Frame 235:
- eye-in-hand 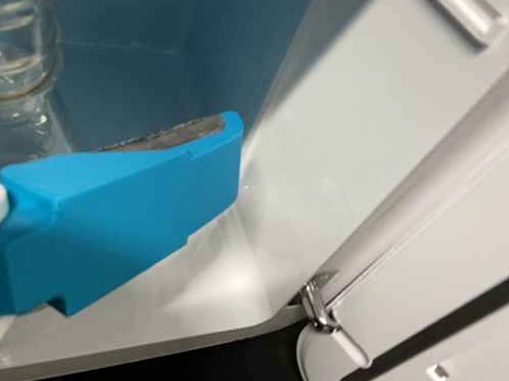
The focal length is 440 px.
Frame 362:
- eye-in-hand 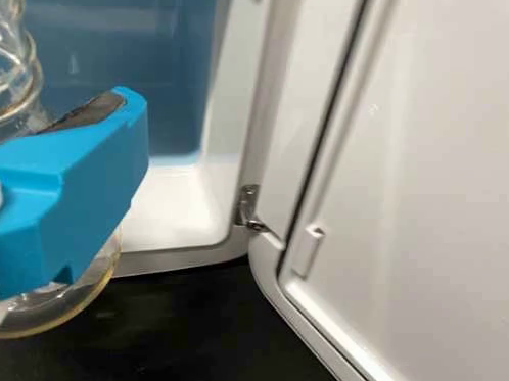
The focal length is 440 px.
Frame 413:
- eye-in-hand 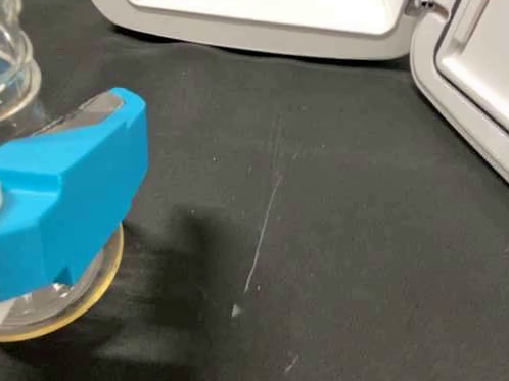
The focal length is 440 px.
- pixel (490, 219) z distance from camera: 10.8 inches
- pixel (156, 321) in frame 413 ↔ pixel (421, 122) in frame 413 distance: 9.2 inches
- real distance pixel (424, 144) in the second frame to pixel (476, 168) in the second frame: 0.8 inches
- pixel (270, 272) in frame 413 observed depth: 9.2 inches
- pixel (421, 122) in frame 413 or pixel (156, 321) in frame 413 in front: pixel (156, 321) in frame 413
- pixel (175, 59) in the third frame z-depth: 13.9 inches
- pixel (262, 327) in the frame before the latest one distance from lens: 11.4 inches
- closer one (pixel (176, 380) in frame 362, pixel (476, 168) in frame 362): pixel (476, 168) in frame 362
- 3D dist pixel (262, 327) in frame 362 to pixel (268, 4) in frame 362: 7.6 inches
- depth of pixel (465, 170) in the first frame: 5.3 inches
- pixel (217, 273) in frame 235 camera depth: 9.0 inches
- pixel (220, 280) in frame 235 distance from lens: 9.0 inches
